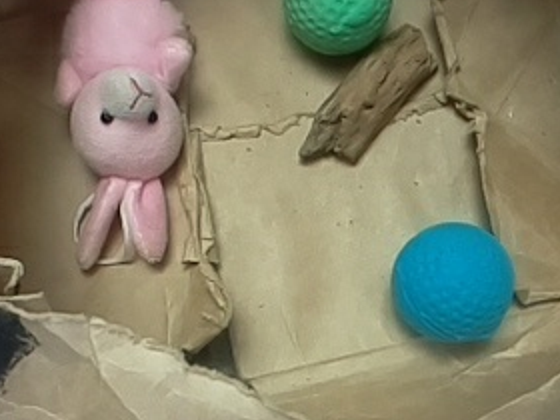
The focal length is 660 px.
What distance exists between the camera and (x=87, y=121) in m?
0.218

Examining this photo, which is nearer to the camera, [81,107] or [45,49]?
[81,107]

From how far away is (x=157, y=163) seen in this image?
22.7cm

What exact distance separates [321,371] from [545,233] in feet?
0.317

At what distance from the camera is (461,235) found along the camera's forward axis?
0.716 ft

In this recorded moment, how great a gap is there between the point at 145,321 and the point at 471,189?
13.1 cm

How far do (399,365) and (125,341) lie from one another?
13.9cm

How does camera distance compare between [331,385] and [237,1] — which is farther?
[237,1]

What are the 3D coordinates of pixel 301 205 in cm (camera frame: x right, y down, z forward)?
(0.8, -0.2, 24.8)

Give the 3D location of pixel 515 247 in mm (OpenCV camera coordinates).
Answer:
(84, 13, 237)

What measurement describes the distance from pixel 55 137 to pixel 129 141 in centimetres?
4.5

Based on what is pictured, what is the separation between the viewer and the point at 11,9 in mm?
257

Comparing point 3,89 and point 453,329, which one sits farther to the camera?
point 3,89

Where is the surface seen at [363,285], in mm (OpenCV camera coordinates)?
(30, 27, 242)

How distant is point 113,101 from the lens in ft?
0.698

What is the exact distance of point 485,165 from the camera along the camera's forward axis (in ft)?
0.799

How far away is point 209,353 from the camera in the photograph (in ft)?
0.744

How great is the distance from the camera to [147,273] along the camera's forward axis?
231 mm

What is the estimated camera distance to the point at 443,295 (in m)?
0.211

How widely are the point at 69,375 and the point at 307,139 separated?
148mm

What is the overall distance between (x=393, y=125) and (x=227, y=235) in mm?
77
